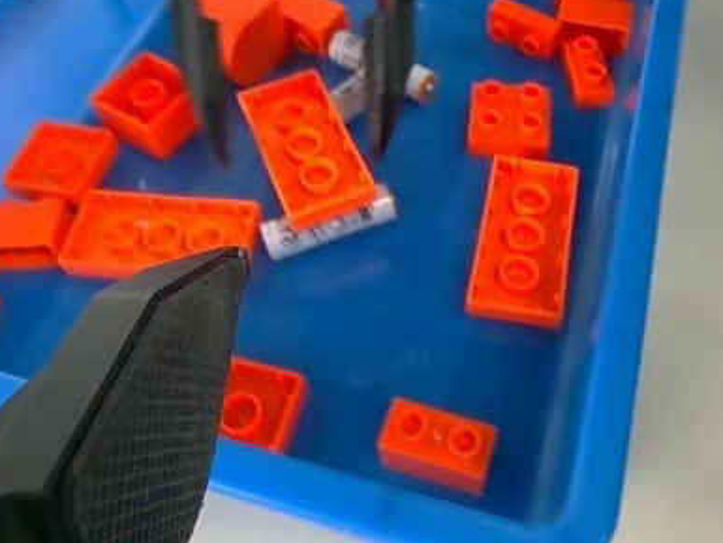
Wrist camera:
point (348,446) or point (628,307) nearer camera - point (628,307)
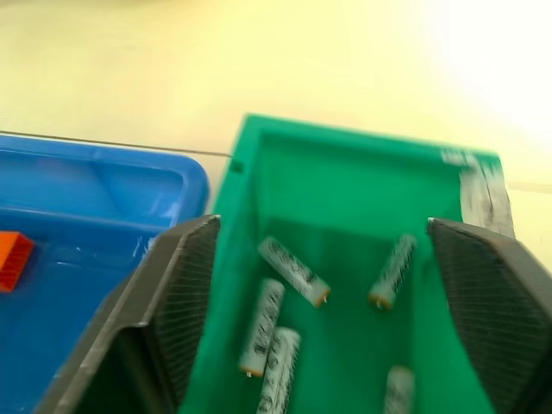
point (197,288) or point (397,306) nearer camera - point (197,288)
